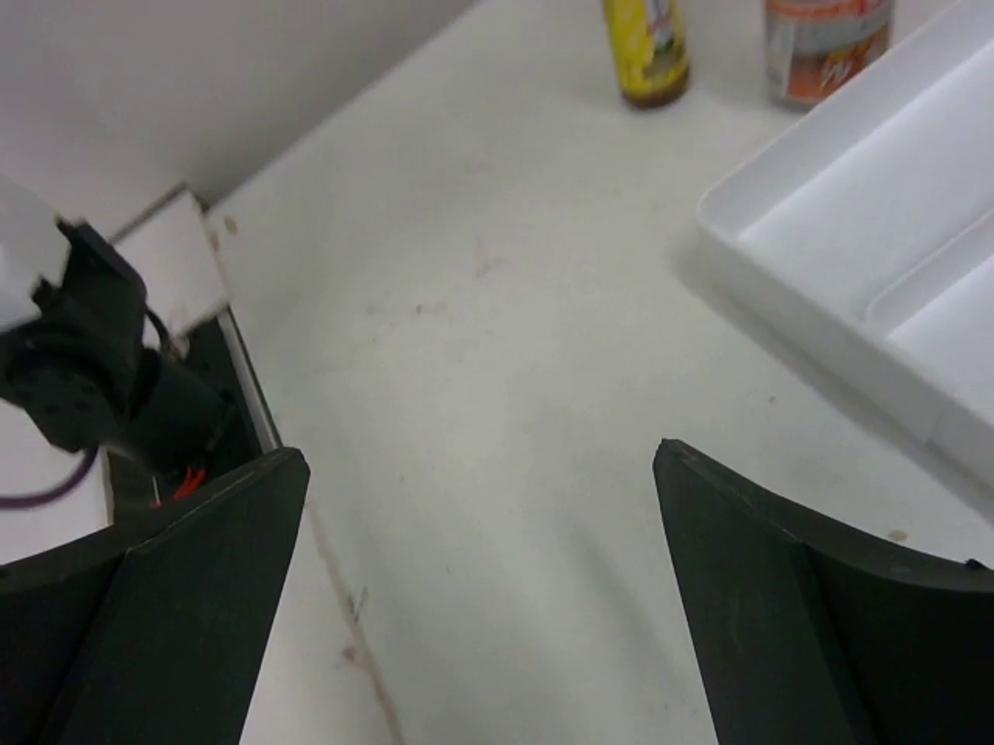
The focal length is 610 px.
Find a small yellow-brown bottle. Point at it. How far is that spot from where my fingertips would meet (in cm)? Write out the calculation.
Where the fingertips would meet: pixel (479, 457), depth ≈ 14.9 cm
Small yellow-brown bottle: pixel (643, 27), depth ≈ 34.1 cm
Forward = object depth − fingertip depth = 34.1 − 14.9 = 19.2 cm
Right of the fingertips ≈ 8.6 cm
Down from the fingertips ≈ -21.7 cm
Straight-line distance = √(forward² + right² + down²) = √(19.2² + 8.6² + (-21.7)²) = 30.2 cm
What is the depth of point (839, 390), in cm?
25.7
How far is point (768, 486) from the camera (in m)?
0.250
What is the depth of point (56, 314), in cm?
26.9
